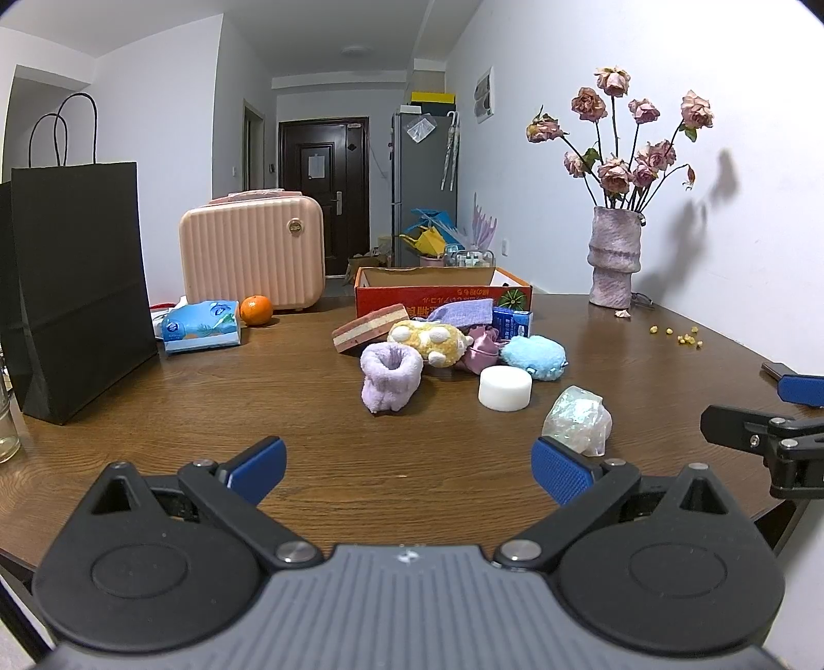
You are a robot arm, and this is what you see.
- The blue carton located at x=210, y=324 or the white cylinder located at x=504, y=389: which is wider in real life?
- The blue carton
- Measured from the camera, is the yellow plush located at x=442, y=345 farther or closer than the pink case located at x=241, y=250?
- Closer
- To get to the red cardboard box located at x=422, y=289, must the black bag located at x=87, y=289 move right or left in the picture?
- Right
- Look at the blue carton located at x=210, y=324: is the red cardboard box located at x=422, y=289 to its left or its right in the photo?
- Right
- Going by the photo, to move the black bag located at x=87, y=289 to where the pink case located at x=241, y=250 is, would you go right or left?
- Right
